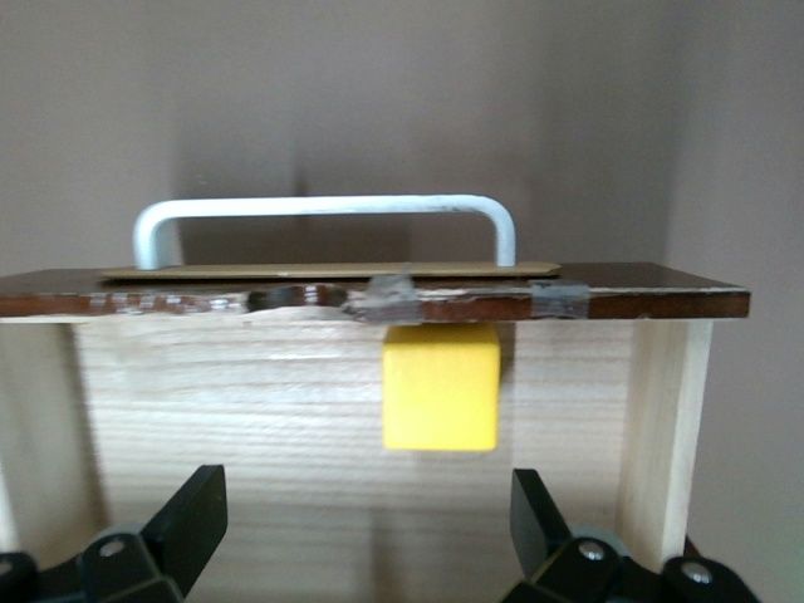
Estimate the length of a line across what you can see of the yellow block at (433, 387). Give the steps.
Real size ≈ 4.9 cm
Edge pixels: (383, 387), (498, 387)
Size in the image = 498 − 383 = 115 px
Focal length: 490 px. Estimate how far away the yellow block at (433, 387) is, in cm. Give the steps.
Distance from the camera = focal length × real size / size in the image = 490 × 4.9 / 115 = 20.9 cm
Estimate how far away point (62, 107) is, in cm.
35.1
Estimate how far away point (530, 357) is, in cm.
25.8
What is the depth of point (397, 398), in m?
0.212
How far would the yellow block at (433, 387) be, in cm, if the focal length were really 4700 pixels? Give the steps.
Distance from the camera = focal length × real size / size in the image = 4700 × 4.9 / 115 = 200.3 cm
